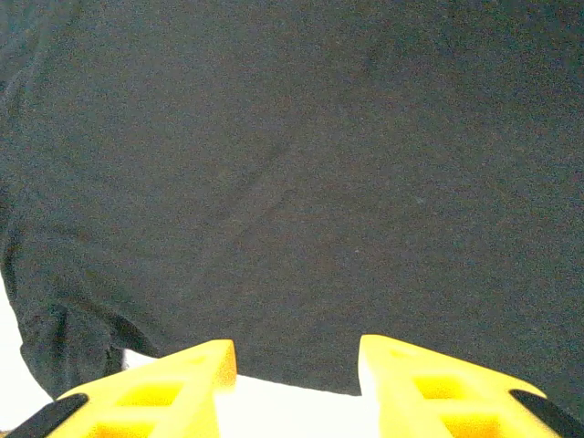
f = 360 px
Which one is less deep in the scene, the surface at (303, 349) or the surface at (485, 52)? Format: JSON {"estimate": "surface at (485, 52)"}
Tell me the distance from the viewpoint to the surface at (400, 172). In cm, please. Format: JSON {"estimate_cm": 20.0}
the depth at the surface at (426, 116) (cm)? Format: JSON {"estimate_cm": 18.9}
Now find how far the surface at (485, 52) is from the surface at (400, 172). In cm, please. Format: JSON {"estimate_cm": 7.0}
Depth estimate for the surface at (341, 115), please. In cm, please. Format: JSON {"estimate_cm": 21.2}
